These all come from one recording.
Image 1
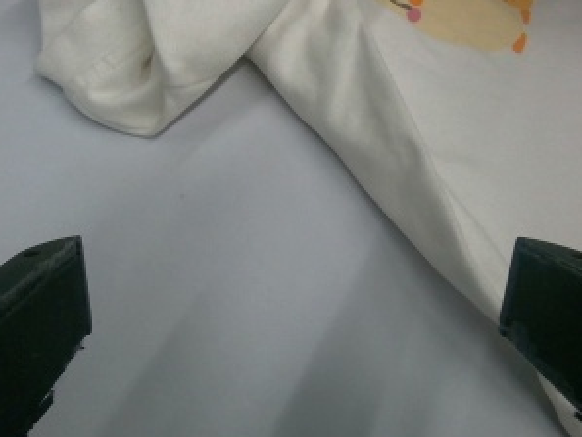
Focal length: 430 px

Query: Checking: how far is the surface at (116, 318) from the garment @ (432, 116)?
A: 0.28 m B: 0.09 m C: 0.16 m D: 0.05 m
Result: C
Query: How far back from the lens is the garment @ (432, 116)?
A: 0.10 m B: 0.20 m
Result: B
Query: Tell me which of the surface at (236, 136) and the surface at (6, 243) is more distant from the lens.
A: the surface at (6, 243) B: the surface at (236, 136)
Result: B
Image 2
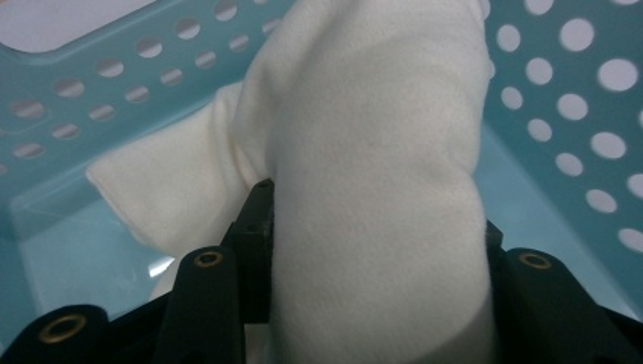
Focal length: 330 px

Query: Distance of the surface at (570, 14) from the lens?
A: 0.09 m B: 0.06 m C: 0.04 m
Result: A
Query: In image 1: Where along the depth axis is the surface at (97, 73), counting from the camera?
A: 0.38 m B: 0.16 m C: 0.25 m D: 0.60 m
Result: B
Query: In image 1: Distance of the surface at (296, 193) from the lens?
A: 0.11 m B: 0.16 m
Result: B
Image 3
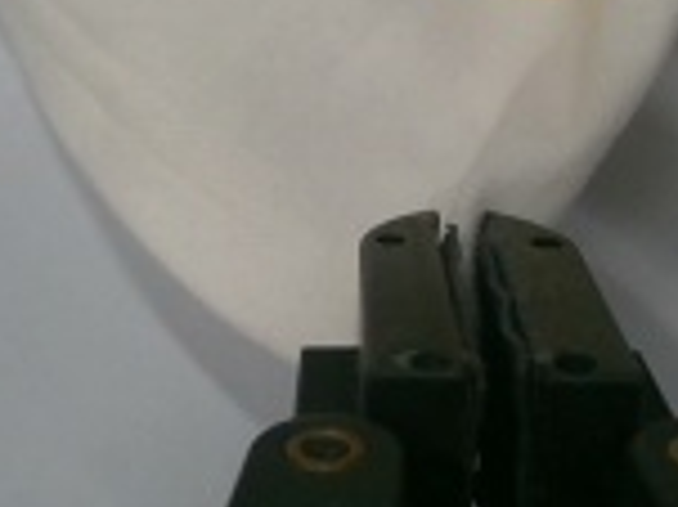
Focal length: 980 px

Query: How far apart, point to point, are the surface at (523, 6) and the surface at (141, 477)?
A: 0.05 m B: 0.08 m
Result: B
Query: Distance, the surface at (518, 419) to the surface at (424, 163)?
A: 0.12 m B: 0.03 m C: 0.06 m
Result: C
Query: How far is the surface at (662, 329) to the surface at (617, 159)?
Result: 0.03 m
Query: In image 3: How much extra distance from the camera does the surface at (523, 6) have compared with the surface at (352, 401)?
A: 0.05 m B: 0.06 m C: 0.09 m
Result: A
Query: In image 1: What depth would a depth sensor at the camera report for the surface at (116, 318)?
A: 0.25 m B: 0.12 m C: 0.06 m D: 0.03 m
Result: B
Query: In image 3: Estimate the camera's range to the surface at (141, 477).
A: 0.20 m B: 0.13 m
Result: B
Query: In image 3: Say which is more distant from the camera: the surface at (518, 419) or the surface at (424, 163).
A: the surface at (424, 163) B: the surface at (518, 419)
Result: A
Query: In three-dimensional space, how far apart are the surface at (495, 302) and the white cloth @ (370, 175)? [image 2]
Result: 0.04 m
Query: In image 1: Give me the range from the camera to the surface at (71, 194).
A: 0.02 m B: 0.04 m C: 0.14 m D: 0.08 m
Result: C
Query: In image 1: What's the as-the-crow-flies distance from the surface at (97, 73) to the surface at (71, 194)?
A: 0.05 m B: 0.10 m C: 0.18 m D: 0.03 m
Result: A
